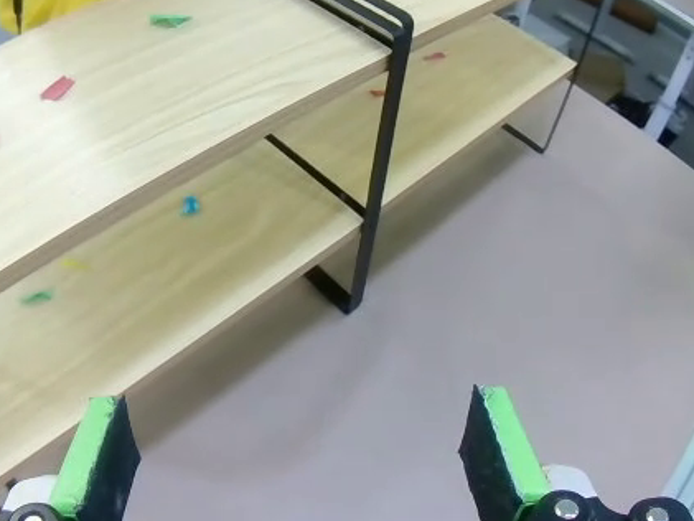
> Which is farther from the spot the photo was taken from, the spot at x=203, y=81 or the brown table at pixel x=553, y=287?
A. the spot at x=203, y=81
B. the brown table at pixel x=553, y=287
B
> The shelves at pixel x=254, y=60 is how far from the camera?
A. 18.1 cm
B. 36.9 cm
B
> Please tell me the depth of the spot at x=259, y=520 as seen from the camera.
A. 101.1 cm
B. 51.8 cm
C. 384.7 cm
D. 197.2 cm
B
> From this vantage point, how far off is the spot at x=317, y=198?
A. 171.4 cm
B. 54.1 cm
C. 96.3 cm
B
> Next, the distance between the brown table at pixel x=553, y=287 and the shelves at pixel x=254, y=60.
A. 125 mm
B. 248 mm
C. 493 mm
C
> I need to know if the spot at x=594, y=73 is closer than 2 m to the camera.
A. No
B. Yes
A
